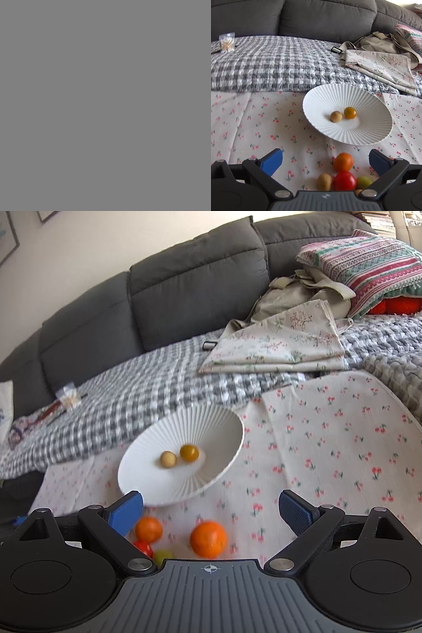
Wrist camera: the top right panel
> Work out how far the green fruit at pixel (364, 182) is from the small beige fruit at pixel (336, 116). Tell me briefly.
Around 6 inches, point to point.
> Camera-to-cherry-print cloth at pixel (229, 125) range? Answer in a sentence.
The camera is 12 inches from the cherry-print cloth at pixel (229, 125).
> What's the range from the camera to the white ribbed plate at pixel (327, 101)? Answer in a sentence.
The white ribbed plate at pixel (327, 101) sits about 15 inches away.
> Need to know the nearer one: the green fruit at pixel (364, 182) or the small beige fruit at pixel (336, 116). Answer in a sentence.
The closer one is the green fruit.
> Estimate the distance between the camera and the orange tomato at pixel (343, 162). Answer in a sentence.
It's about 9 inches away.
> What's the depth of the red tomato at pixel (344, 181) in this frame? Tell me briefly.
Roughly 8 inches from the viewpoint.
